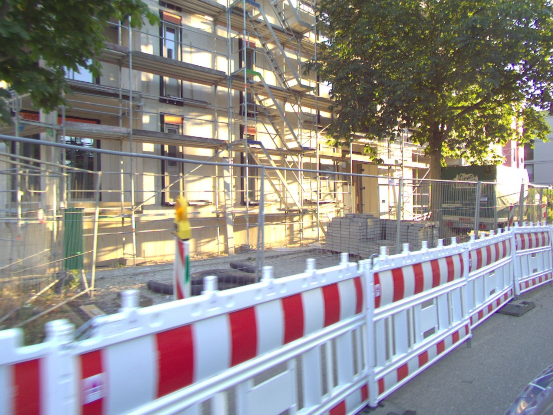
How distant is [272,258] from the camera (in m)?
9.64

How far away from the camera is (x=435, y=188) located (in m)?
13.0

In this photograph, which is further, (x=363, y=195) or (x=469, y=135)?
(x=363, y=195)

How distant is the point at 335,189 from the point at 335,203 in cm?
65

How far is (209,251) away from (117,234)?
3.07 metres

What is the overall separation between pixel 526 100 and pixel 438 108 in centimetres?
524

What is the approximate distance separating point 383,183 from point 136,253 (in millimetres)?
13046

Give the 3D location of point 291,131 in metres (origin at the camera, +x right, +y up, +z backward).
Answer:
(0.58, 2.89, -14.65)

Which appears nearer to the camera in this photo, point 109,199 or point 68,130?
point 68,130

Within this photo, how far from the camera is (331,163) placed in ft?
53.8

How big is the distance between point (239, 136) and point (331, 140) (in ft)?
10.7

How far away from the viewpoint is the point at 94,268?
9104mm

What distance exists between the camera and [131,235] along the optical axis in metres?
10.2

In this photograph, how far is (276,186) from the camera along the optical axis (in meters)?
14.1

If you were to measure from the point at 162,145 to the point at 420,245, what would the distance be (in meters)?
7.66

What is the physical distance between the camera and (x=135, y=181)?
11.0 m

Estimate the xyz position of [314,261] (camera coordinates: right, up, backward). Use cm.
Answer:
(93, -129, -932)

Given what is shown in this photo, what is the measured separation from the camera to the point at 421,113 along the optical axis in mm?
13227

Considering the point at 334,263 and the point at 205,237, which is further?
the point at 205,237

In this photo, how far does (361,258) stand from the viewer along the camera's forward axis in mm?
9876

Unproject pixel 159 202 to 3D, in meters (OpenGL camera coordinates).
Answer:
(-3.53, 0.14, -10.85)

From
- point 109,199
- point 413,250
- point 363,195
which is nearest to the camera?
point 413,250

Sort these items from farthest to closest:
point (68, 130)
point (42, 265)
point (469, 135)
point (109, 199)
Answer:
1. point (469, 135)
2. point (109, 199)
3. point (68, 130)
4. point (42, 265)
